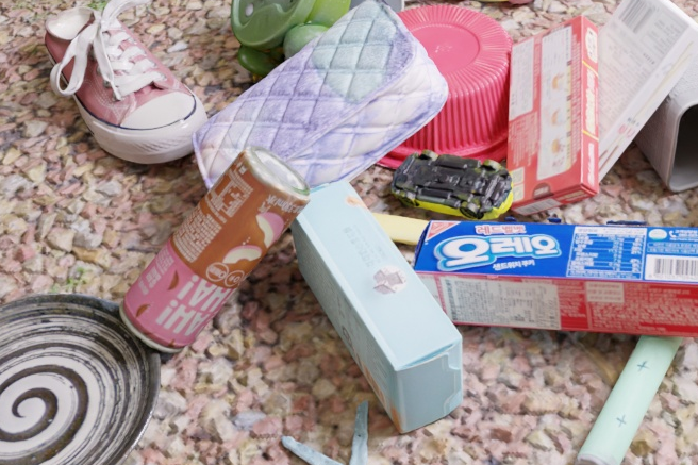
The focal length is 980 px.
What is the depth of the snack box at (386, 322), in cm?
67.3
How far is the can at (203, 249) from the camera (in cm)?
66.9
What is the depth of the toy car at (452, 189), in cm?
77.5
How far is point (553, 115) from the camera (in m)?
0.77
